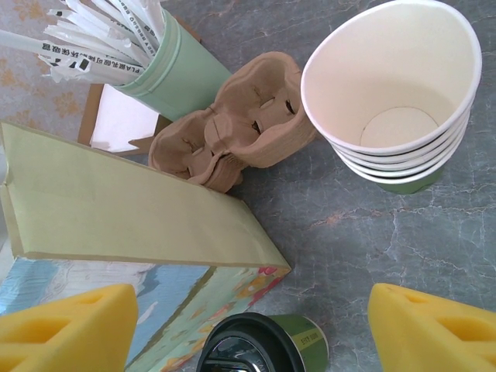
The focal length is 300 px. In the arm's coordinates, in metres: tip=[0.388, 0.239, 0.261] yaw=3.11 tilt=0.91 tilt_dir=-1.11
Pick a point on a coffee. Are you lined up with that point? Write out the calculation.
Coffee: pixel (260, 351)
Where the gripper would land if lowered vertically: (383, 287)
Gap right in the picture ~ -0.066 m
Gap up in the picture ~ -0.041 m
Picture right, in the arm's axes = (cos(yaw), sin(yaw)) = (cos(3.11), sin(3.11)) = (-1.000, 0.032)
Picture up, in the arm's axes = (-sin(yaw), cos(yaw)) = (-0.032, -1.000)
Move = gap right * picture right + gap up * picture up = -0.066 * (-1.000, 0.032) + (-0.041) * (-0.032, -1.000) = (0.067, 0.039) m
Goal = tip + move = (0.388, 0.239) + (0.067, 0.039) = (0.455, 0.278) m
Distance to move = sqrt(0.067**2 + 0.039**2) = 0.078 m
Lined up (within 0.02 m)? 0.078 >= 0.02, so no
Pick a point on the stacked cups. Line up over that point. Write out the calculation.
Stacked cups: pixel (395, 101)
Where the gripper would land if lowered vertically: (383, 287)
Gap right in the picture ~ 0.041 m
Gap up in the picture ~ 0.143 m
Picture right, in the arm's axes = (cos(yaw), sin(yaw)) = (cos(3.11), sin(3.11)) = (-1.000, 0.032)
Picture up, in the arm's axes = (-sin(yaw), cos(yaw)) = (-0.032, -1.000)
Move = gap right * picture right + gap up * picture up = 0.041 * (-1.000, 0.032) + 0.143 * (-0.032, -1.000) = (-0.046, -0.142) m
Goal = tip + move = (0.388, 0.239) + (-0.046, -0.142) = (0.342, 0.097) m
Distance to move = sqrt((-0.046)**2 + (-0.142)**2) = 0.149 m
Lined up before the move (within 0.02 m)? 0.149 >= 0.02, so no
